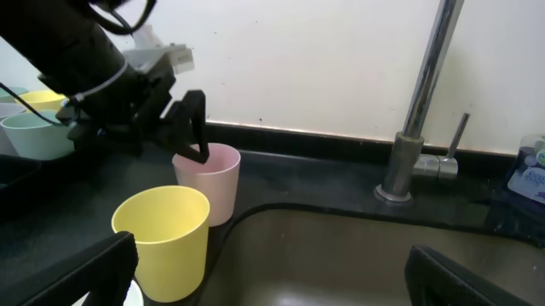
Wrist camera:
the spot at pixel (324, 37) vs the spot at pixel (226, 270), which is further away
the spot at pixel (324, 37)
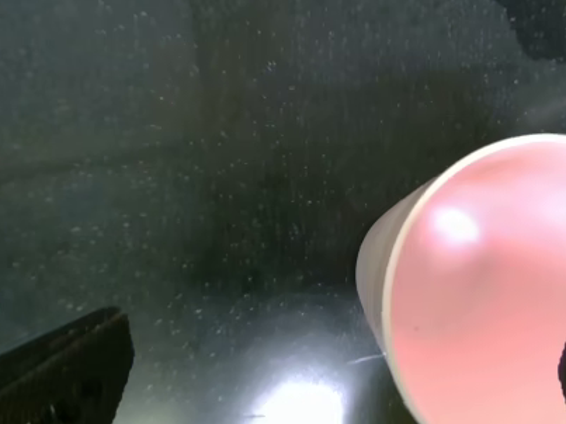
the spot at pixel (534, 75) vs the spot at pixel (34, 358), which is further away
the spot at pixel (534, 75)
